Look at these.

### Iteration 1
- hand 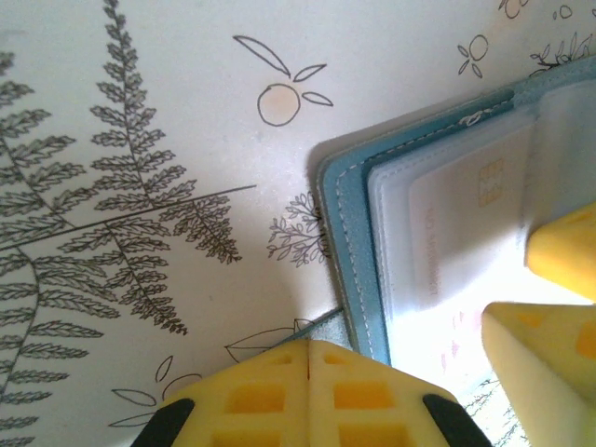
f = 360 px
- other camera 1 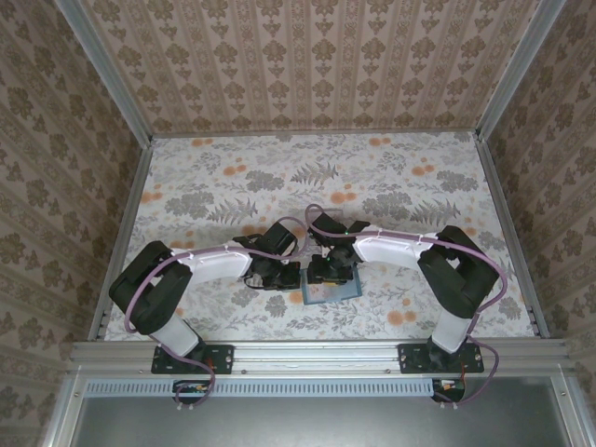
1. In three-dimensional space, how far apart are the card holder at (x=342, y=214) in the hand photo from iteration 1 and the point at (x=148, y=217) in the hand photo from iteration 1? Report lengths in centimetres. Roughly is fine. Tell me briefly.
About 4 centimeters.

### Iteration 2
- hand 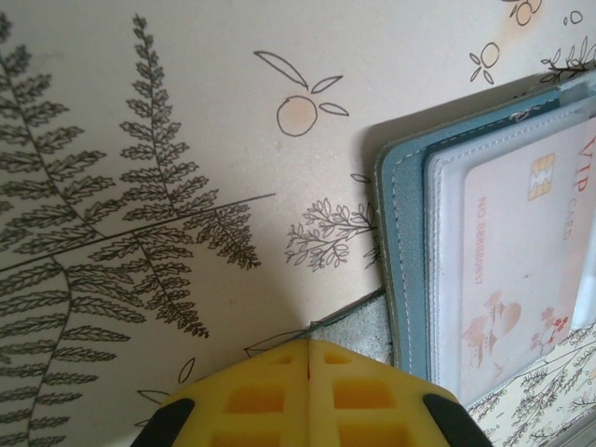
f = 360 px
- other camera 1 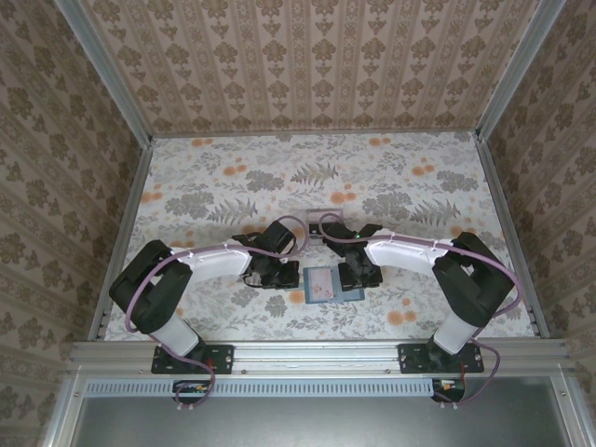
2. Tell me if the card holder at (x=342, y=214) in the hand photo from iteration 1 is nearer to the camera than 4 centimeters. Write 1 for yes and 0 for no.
0
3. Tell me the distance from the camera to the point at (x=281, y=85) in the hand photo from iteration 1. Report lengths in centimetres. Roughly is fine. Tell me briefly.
Maybe 7 centimeters.
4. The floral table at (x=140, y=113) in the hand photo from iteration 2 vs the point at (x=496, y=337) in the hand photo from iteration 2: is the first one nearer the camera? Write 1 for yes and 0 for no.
1
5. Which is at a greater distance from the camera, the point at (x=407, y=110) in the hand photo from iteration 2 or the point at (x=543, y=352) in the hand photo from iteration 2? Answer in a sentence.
It would be the point at (x=543, y=352) in the hand photo from iteration 2.
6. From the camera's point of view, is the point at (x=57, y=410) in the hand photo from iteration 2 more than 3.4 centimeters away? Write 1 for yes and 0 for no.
1
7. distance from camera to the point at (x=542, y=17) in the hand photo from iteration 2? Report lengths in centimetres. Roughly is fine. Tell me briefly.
Roughly 9 centimeters from the viewpoint.
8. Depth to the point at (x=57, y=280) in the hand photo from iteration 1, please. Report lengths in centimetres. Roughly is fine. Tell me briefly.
Looks like 6 centimeters.
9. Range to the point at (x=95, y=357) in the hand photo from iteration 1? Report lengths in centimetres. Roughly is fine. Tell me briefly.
The depth is 7 centimeters.
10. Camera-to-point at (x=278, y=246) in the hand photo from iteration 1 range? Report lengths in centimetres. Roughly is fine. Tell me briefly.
It's roughly 8 centimeters from the lens.
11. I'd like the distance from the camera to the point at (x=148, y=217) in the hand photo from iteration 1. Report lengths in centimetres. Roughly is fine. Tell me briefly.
It's roughly 7 centimeters from the lens.
